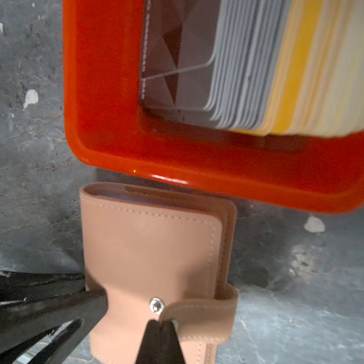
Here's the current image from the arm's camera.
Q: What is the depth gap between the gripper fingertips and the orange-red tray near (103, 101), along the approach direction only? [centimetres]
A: 3.6
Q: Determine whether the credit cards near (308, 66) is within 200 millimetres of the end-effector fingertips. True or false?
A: true
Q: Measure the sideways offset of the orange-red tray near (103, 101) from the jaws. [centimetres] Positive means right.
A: -2.1
